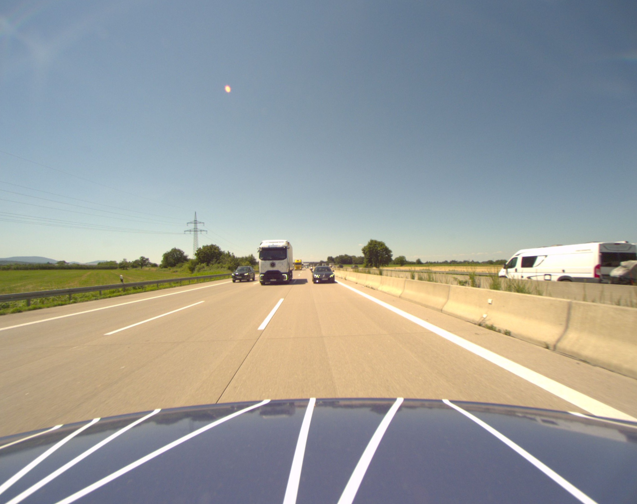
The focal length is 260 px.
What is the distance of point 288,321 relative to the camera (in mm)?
7664

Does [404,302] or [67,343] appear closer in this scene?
[67,343]

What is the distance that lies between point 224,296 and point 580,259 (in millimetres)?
18458

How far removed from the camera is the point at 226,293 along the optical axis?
1605cm

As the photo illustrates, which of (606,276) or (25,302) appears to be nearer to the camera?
(606,276)

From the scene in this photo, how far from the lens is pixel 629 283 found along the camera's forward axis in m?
10.5

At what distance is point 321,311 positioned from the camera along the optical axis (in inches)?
358

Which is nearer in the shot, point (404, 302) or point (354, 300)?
point (404, 302)

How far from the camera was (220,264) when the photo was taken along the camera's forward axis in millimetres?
71739

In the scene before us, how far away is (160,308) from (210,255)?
71085mm

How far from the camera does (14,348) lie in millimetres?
5638

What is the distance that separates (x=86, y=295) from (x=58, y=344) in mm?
14878

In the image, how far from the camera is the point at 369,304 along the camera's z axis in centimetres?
1036

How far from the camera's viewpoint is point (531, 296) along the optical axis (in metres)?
6.95

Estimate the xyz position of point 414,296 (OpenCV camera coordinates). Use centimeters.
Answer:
(367, 171, 1000)

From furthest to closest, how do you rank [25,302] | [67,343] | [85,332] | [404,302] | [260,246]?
1. [260,246]
2. [25,302]
3. [404,302]
4. [85,332]
5. [67,343]

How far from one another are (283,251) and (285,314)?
1534cm

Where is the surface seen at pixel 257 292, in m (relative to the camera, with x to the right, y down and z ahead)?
(-3.91, 2.61, 16.17)

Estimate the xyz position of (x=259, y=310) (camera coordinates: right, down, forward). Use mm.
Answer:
(-2293, 2234, 9629)

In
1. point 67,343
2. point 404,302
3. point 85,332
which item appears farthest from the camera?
point 404,302

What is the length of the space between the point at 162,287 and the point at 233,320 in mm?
17856

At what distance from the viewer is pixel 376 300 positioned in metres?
11.5

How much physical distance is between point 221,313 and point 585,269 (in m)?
16.3
